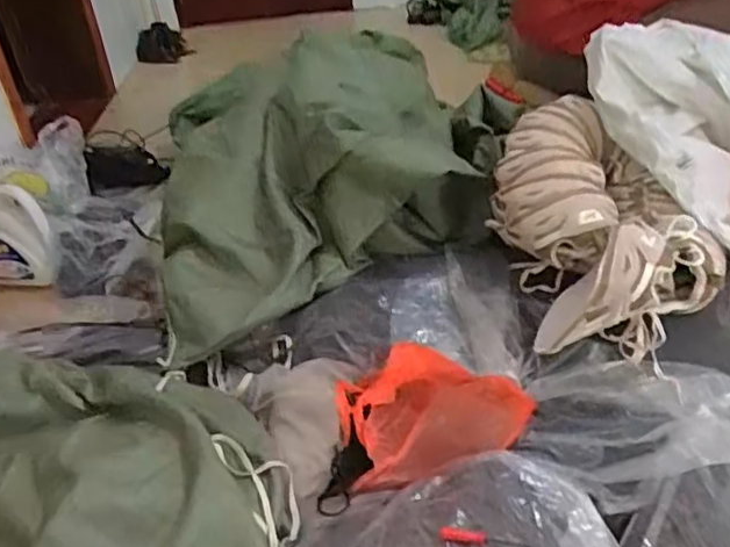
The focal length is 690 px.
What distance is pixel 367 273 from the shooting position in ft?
3.883

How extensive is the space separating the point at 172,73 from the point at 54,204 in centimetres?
114.8

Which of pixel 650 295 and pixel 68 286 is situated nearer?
pixel 650 295

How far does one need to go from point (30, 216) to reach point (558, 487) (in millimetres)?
1248

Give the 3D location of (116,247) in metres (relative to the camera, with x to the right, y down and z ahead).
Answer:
(-0.529, -0.054, 1.468)

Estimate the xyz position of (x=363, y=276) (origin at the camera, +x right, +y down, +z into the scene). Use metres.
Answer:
(-0.003, 0.006, 1.177)

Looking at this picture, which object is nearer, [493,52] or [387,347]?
[387,347]

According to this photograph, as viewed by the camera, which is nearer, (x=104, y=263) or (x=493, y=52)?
(x=104, y=263)

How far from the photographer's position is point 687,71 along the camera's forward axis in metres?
1.178

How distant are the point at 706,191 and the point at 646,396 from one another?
36.7cm

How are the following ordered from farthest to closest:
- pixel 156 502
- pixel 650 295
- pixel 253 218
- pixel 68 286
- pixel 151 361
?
pixel 68 286 > pixel 253 218 > pixel 151 361 > pixel 650 295 > pixel 156 502

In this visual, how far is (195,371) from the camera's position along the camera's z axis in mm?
1094

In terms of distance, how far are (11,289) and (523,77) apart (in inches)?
48.87

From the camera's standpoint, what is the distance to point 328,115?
1.182 meters

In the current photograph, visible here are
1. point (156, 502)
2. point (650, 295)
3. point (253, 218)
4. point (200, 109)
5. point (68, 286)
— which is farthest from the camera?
point (200, 109)

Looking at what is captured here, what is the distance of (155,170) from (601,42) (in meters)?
1.229

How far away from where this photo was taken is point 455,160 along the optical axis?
3.944 ft

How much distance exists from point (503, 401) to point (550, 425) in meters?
0.071

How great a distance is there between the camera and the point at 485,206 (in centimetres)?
119.9

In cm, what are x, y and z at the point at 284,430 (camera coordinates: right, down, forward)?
(-10.9, 21.2, 92.9)

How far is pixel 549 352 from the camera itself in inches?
38.84

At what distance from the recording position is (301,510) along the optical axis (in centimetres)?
85.4

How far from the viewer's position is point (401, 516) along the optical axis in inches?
30.73
